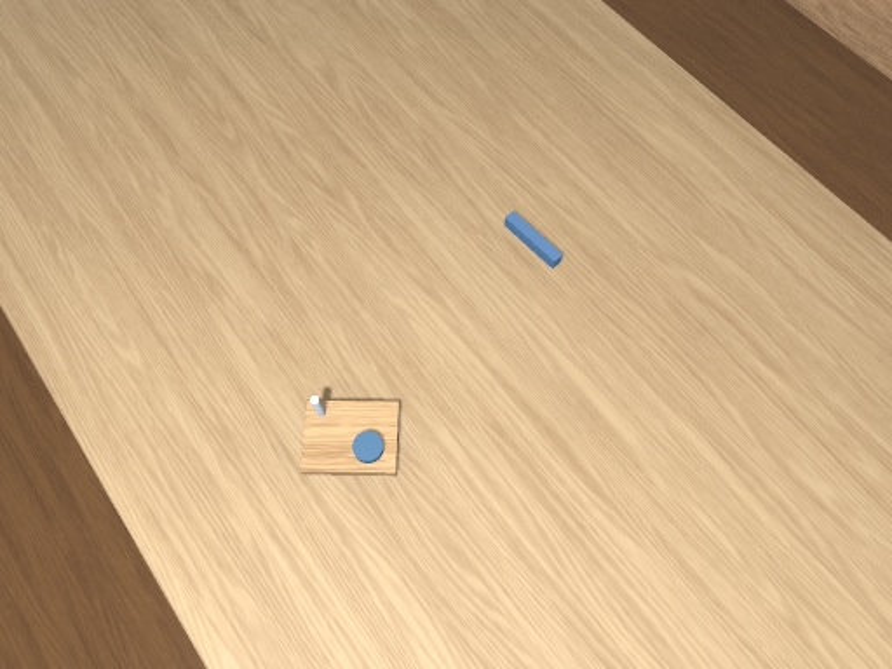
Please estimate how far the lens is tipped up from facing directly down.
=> ~23 deg
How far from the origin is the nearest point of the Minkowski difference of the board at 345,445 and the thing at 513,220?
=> ~19.8 centimetres
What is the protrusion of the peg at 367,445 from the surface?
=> ~0.9 centimetres
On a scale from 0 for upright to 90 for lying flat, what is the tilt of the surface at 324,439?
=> ~90 deg
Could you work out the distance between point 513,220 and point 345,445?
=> ~26.7 centimetres
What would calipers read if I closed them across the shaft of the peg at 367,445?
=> ~2.6 centimetres
